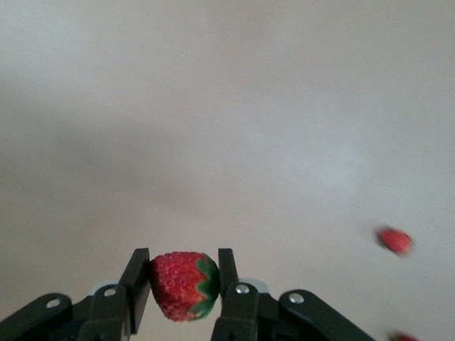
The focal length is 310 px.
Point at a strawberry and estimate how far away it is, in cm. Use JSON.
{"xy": [183, 277], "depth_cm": 13.5}
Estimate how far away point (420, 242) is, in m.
0.41
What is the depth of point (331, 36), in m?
0.40
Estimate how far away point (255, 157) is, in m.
0.41
